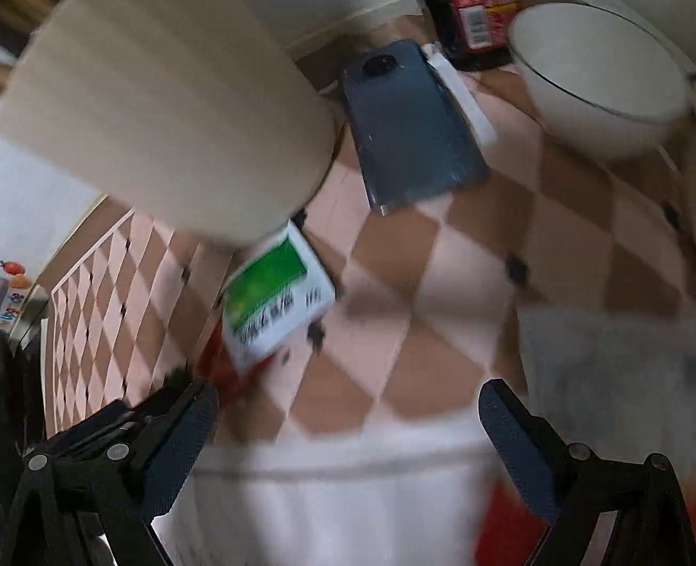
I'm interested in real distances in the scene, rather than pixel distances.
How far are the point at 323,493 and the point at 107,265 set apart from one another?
13.93 inches

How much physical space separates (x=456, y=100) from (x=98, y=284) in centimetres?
42.8

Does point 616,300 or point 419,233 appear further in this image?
point 419,233

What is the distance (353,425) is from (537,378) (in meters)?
0.098

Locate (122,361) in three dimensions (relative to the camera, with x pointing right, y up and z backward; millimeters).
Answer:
(-227, -78, -268)

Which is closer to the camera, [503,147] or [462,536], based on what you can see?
[462,536]

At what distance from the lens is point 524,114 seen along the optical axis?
0.166 m

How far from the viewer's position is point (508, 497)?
0.397 feet

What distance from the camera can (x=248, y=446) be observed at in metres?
0.186

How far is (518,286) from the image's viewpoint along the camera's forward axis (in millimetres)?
148

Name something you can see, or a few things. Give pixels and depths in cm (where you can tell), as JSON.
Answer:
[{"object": "green-and-white sachet", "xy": [273, 309], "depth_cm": 20.1}, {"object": "tilted cream bin", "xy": [164, 103]}]

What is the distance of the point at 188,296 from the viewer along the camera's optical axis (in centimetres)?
24.2

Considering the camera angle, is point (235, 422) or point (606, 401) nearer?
point (606, 401)

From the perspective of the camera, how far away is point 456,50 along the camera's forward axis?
7.33 inches

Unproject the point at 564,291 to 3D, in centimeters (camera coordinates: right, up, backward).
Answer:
(10.6, -0.4, -13.7)

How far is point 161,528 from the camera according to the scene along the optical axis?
202mm

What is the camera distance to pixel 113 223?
1.040ft

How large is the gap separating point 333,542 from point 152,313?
0.237 m
